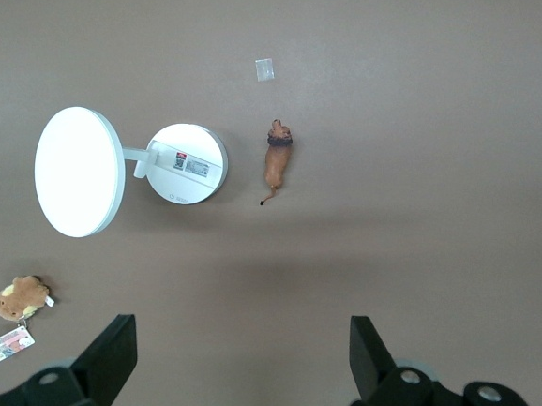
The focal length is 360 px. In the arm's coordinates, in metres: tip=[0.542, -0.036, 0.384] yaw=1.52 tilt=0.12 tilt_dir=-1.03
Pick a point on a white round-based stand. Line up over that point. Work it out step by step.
White round-based stand: at (82, 155)
Going straight down, the gripper lands at: (286, 187)
Error right in the picture ≈ -0.167 m
Error up in the picture ≈ 0.069 m
Picture right, in the arm's axes = (cos(yaw), sin(yaw)) = (cos(1.52), sin(1.52)) = (0.051, 0.999)
Picture up, in the arm's axes = (-sin(yaw), cos(yaw)) = (-0.999, 0.051)
Move = error right × picture right + error up × picture up = -0.167 × (0.051, 0.999) + 0.069 × (-0.999, 0.051) = (-0.077, -0.163) m
Target = tip + move = (0.542, -0.036) + (-0.077, -0.163) = (0.465, -0.199) m
Distance to move = √((-0.077)² + (-0.163)²) = 0.180 m
Lined up to begin with (within 0.02 m)? 0.180 ≥ 0.02, so no
